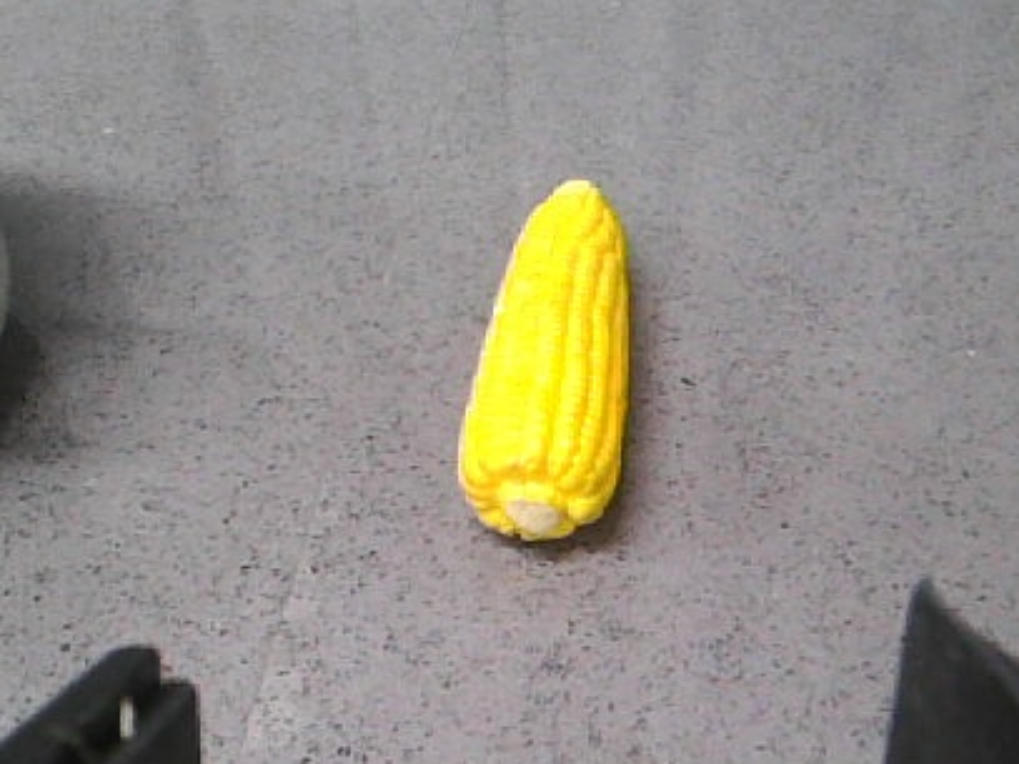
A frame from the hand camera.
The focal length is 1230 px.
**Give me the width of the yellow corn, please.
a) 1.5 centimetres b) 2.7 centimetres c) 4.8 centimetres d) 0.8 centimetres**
c)

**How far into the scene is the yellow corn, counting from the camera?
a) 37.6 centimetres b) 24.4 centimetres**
a)

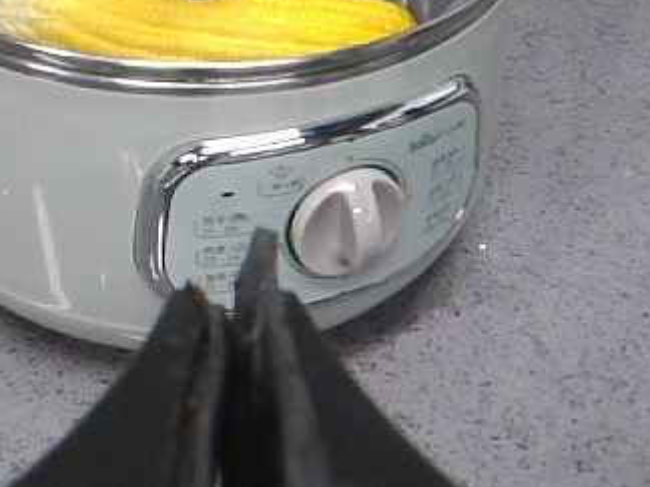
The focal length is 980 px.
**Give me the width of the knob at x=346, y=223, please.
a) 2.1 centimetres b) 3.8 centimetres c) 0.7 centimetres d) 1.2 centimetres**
b)

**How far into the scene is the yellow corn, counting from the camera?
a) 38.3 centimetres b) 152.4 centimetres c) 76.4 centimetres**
a)

